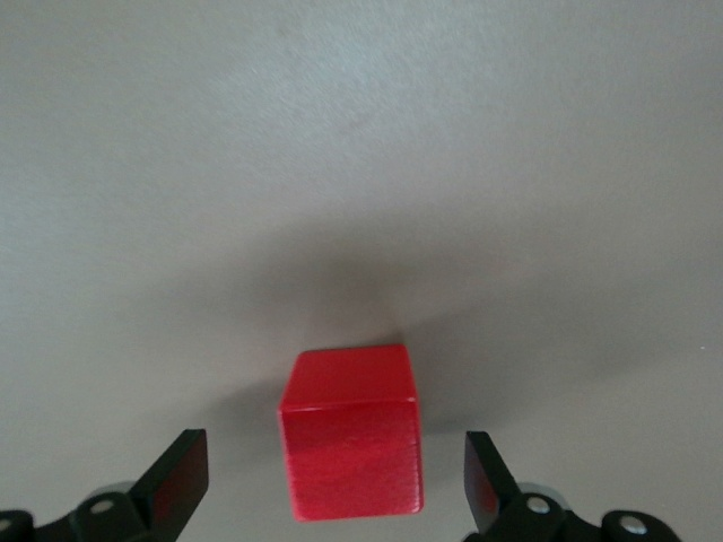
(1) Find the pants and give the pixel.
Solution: I don't see the pants anywhere in the frame.
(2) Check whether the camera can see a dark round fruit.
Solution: no
